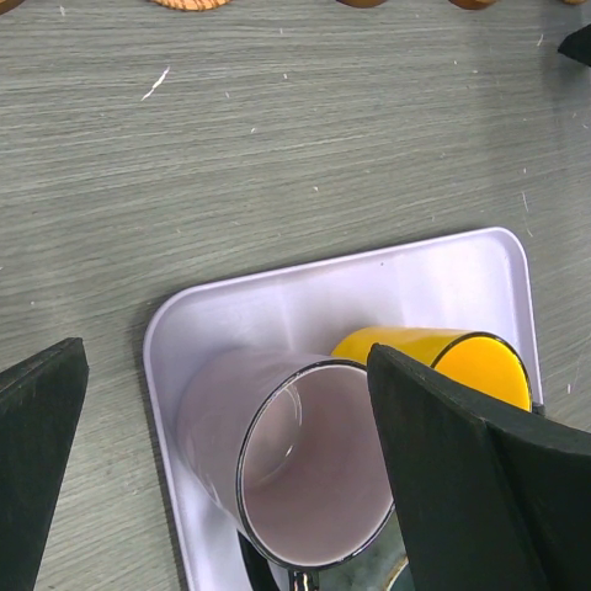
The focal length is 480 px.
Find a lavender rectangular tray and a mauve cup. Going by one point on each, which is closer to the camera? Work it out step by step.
Lavender rectangular tray: pixel (461, 280), depth ≈ 35.7 cm
Mauve cup: pixel (277, 436), depth ≈ 28.0 cm
Comparison: 28.0 < 35.7
Closer: mauve cup
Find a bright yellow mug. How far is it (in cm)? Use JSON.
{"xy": [477, 360], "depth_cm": 25.8}
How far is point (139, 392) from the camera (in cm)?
25.8
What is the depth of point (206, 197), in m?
0.273
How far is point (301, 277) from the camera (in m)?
0.296
